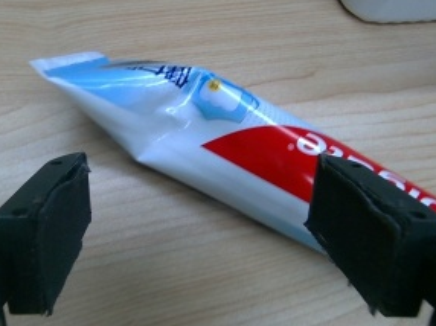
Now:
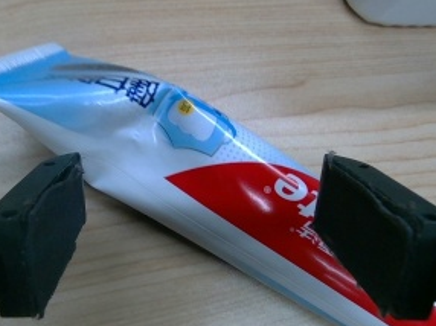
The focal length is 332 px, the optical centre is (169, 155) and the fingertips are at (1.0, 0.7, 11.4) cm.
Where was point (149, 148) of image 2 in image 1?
[185, 122]
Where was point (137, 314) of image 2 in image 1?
[182, 272]
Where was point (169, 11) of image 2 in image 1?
[190, 22]
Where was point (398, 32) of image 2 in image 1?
[395, 28]
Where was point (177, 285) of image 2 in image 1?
[218, 246]
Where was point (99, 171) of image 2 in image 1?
[143, 146]
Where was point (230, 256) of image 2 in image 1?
[261, 211]
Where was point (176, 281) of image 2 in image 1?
[216, 242]
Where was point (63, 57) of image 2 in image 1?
[105, 61]
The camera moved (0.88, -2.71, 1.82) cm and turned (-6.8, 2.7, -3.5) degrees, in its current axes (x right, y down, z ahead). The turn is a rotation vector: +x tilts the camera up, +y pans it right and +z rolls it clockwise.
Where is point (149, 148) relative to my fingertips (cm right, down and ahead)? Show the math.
Same point in image 1: (185, 122)
Lens distortion: small
Corrected for the turn = (185, 122) rotated by (6.8, -2.7, 3.5) degrees = (173, 82)
Parallax in y = 82 − 148 = -66 px
Pixels from centre = 82 − 155 = -73 px
Depth = (focal length × move down − pixels from centre × move ahead) ÷ parallax = (332 × (-2.71) − (-73) × 1.82) ÷ (-66) = (-899.72 − (-132.86)) ÷ (-66) = -766.86 ÷ (-66) = 11.6 cm
Right of the camera = (x − centre x) × depth ÷ focal length = (149 − 169) × 11.6 ÷ 332 = -0.7 cm
Down from the camera = (y − centre y) × depth ÷ focal length = (148 − 155) × 11.6 ÷ 332 = -0.2 cm
From the fingertips = (right, down, depth) − fingertips = (-0.7, -0.2, 11.6) − (1.0, 0.7, 11.4) = (-1.7, -0.9, 0.2) cm
Between the fingers? maybe
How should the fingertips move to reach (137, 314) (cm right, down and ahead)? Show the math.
Same point in image 1: (182, 272)
Lens distortion: small
Corrected for the turn = (182, 272) rotated by (6.8, -2.7, 3.5) degrees = (160, 229)
Parallax in y = 229 − 314 = -85 px
Pixels from centre = 229 − 155 = 74 px
Depth = (focal length × move down − pixels from centre × move ahead) ÷ parallax = (332 × (-2.71) − 74 × 1.82) ÷ (-85) = (-899.72 − 134.68) ÷ (-85) = -1034.4 ÷ (-85) = 12.2 cm
Right of the camera = (x − centre x) × depth ÷ focal length = (137 − 169) × 12.2 ÷ 332 = -1.2 cm
Down from the camera = (y − centre y) × depth ÷ focal length = (314 − 155) × 12.2 ÷ 332 = 5.8 cm
From the fingertips = (right, down, depth) − fingertips = (-1.2, 5.8, 12.2) − (1.0, 0.7, 11.4) = (-2.2, 5.1, 0.8) cm
Between the fingers? no
